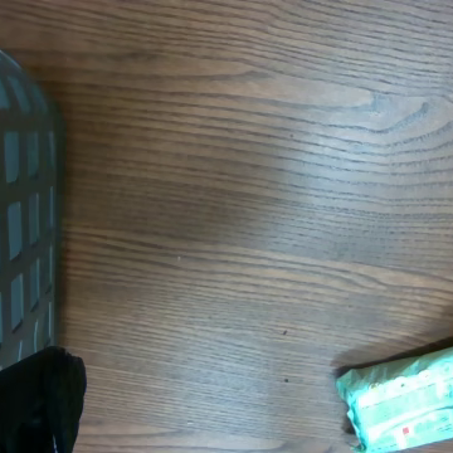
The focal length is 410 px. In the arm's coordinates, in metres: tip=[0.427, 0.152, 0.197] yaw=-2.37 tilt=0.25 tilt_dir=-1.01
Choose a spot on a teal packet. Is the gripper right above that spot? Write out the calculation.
Teal packet: at (400, 394)
Where the gripper would land: (254, 214)
Error right in the picture ≈ 0.107 m
Error up in the picture ≈ -0.129 m
Picture right, in the arm's axes = (cos(yaw), sin(yaw)) = (cos(-2.37), sin(-2.37)) = (-0.717, -0.697)
Picture up, in the arm's axes = (-sin(yaw), cos(yaw)) = (0.697, -0.717)
Move = error right × picture right + error up × picture up = 0.107 × (-0.717, -0.697) + (-0.129) × (0.697, -0.717) = (-0.167, 0.018) m
New position = tip + move = (0.427, 0.152) + (-0.167, 0.018) = (0.260, 0.170) m
Distance to move = √((-0.167)² + 0.018²) = 0.168 m
Lined up (within 0.02 m)? 0.168 ≥ 0.02, so no
